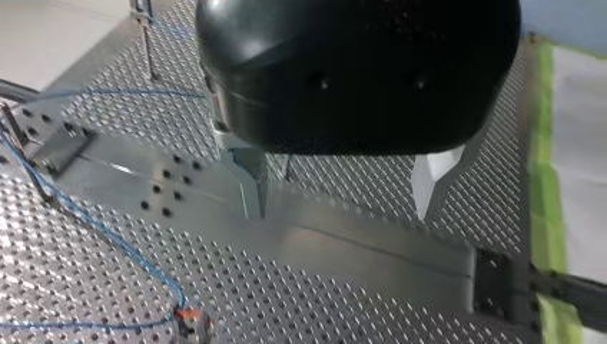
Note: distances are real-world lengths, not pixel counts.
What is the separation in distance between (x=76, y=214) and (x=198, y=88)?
0.295m

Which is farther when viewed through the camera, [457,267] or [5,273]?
[457,267]

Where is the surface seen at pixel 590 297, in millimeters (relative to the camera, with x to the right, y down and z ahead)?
(382, 156, 588)

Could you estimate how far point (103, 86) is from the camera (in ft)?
2.354

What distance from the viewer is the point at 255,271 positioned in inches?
21.43

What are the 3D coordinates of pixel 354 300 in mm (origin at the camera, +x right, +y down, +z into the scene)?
(58, 147, 538)

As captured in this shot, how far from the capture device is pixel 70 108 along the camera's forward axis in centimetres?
67.6

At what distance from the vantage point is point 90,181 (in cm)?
59.7

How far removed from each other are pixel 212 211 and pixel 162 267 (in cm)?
10.0

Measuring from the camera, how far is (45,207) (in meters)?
0.562

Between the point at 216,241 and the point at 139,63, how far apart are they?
1.283 feet

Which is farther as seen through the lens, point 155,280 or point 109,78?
point 109,78

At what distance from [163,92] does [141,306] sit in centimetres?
37.4

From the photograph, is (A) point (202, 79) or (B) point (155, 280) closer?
(B) point (155, 280)

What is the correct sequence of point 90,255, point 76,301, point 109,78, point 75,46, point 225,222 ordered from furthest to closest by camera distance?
point 75,46, point 109,78, point 225,222, point 90,255, point 76,301

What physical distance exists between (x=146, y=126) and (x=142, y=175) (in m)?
0.098

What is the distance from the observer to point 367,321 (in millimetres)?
523

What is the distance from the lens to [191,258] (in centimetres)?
54.3

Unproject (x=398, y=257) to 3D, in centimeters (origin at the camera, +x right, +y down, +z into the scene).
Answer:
(12.3, 10.2, 58.6)

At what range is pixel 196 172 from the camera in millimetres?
631

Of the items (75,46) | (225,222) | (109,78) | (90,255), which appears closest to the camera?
(90,255)

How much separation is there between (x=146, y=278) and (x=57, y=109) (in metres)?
0.333

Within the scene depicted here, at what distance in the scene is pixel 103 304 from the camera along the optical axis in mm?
494
